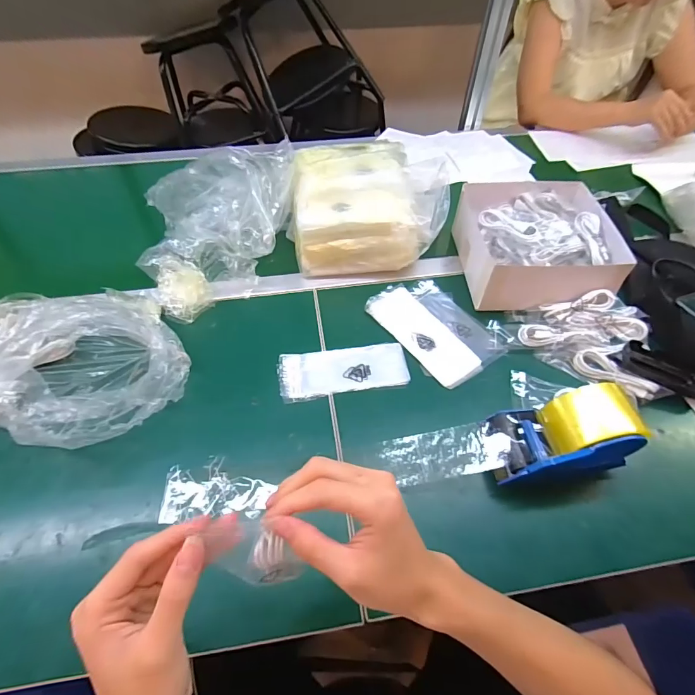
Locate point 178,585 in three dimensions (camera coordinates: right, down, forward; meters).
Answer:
(-0.099, 0.140, 0.235)

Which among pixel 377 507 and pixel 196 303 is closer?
pixel 377 507

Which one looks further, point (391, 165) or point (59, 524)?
point (391, 165)

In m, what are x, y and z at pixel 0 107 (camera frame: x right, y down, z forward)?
(-1.320, -0.914, 1.521)

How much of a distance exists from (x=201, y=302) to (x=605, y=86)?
1.232 meters

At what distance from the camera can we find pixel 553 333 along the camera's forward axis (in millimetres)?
557

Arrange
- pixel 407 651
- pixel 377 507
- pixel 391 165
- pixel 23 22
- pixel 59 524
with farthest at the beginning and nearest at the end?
1. pixel 23 22
2. pixel 407 651
3. pixel 391 165
4. pixel 59 524
5. pixel 377 507

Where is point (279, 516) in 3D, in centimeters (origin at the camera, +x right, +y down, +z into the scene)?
(-4.3, 10.8, 25.6)

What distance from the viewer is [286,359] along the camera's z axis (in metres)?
0.555

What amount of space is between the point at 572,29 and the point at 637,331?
0.889m

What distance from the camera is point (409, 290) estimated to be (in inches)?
24.83

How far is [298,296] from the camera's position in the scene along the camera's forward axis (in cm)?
63.5

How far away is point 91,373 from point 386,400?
0.399m

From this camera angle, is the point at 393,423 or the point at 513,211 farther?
the point at 513,211

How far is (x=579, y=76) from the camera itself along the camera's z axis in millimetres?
1071

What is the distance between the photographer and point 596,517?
0.435 meters

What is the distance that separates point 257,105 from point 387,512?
1.516 metres

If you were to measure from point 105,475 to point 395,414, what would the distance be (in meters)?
0.362

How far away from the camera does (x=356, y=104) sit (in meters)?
1.560

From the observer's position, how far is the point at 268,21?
155.1 cm

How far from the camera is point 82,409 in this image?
507 millimetres

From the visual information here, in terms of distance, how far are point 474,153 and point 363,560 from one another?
0.913 metres

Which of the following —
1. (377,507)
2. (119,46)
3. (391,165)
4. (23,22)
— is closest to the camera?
(377,507)
